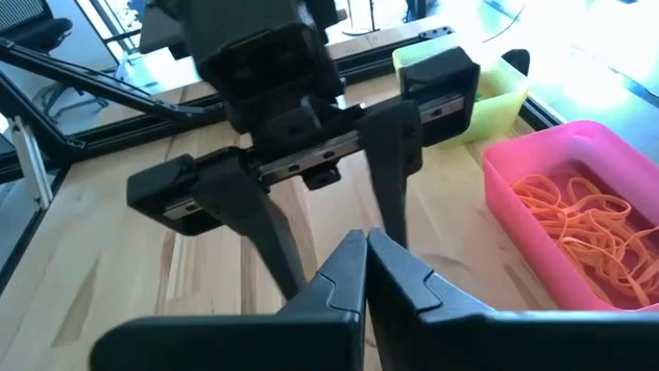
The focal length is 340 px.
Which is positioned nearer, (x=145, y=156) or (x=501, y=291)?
(x=501, y=291)

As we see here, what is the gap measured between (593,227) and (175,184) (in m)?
0.351

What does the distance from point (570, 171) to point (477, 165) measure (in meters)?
0.099

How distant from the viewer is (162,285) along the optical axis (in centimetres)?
39.3

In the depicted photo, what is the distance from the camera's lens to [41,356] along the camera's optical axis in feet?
1.182

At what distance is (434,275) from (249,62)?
0.113 meters

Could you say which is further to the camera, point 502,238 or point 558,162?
point 558,162

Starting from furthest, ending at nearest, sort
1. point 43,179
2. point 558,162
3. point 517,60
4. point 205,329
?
point 43,179
point 517,60
point 558,162
point 205,329

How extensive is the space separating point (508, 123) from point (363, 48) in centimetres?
33.8

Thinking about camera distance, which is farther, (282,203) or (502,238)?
(282,203)

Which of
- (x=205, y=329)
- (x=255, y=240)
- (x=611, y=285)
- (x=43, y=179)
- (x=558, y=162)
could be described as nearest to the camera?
(x=205, y=329)

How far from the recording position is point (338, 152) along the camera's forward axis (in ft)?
0.587

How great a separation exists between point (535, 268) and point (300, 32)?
0.999ft

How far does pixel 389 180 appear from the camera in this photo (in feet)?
0.495

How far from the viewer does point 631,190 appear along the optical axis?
31.7cm

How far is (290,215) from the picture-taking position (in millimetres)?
427

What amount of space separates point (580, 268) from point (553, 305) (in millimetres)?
41

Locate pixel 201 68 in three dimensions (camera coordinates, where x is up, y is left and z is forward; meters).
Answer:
(0.046, 0.050, 0.134)

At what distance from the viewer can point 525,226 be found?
0.987 feet

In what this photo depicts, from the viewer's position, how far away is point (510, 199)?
310mm

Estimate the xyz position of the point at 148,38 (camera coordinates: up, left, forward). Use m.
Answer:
(0.351, 0.431, 0.809)

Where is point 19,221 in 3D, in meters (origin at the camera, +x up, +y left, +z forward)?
(-0.055, 0.477, 0.525)

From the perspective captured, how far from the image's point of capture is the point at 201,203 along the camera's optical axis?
158mm
